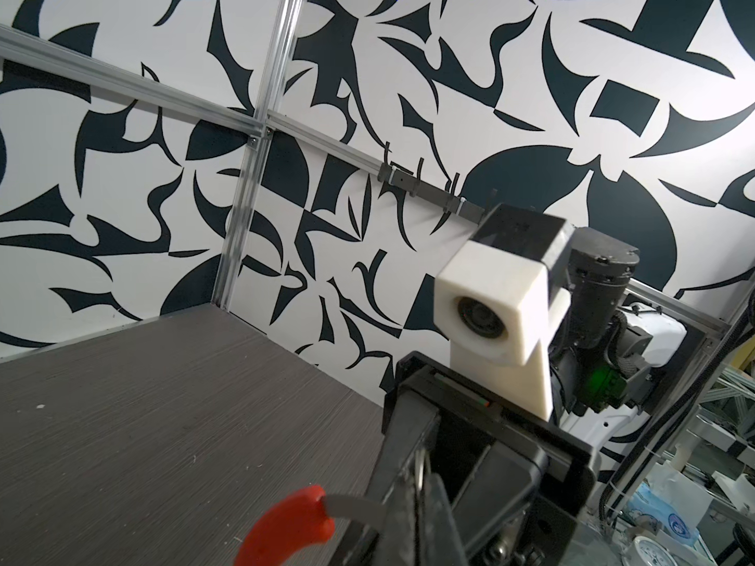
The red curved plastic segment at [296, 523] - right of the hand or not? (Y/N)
N
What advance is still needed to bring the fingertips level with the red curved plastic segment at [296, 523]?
Close to 0.4 in.
